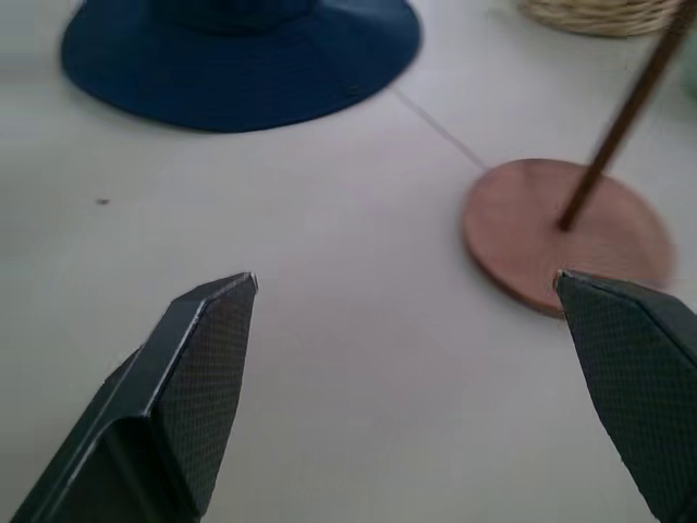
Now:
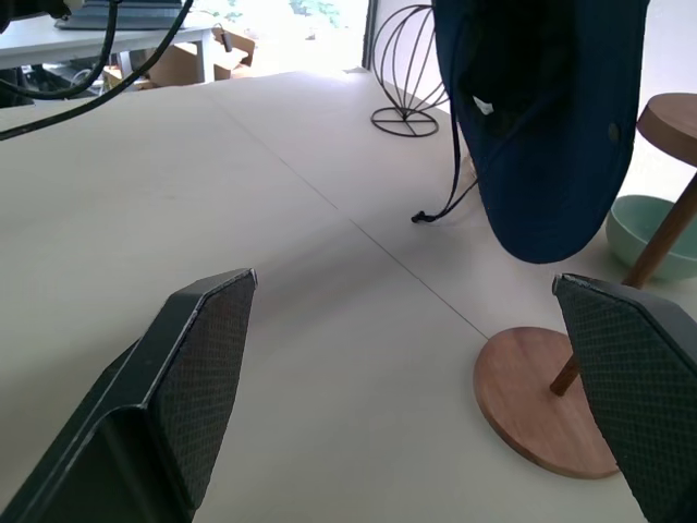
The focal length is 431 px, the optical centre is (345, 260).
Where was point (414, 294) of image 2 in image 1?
[406, 125]
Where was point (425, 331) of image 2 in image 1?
[411, 163]
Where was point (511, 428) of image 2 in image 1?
[494, 263]
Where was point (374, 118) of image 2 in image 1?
out of view
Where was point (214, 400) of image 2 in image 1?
on the gripper
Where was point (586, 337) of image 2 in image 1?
on the gripper
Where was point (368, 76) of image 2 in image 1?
out of view
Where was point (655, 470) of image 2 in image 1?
on the gripper
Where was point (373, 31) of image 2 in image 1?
out of view
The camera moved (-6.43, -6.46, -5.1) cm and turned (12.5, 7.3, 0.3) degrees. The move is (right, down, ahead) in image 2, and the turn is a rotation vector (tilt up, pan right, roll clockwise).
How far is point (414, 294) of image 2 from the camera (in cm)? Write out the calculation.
In image 1: (406, 125)
Lens distortion: small
Without the rotation = (406, 125) rotated by (-12.5, -7.3, -0.3) degrees = (349, 224)
Parallax in y = 224 - 294 = -70 px
Pixels from centre = 224 - 260 = -36 px
Depth = (focal length · move down - pixels from centre · move ahead) / parallax = (431 · (-6.46) - (-36) · (-5.1)) / (-70) = (-2784.26 - 183.6) / (-70) = -2967.86 / (-70) = 42.4 cm
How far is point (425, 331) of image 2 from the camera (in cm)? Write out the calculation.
In image 1: (411, 163)
Lens distortion: small
Without the rotation = (411, 163) rotated by (-12.5, -7.3, -0.3) degrees = (354, 259)
Parallax in y = 259 - 331 = -72 px
Pixels from centre = 259 - 260 = -1 px
Depth = (focal length · move down - pixels from centre · move ahead) / parallax = (431 · (-6.46) - (-1) · (-5.1)) / (-72) = (-2784.26 - 5.1) / (-72) = -2789.36 / (-72) = 38.7 cm
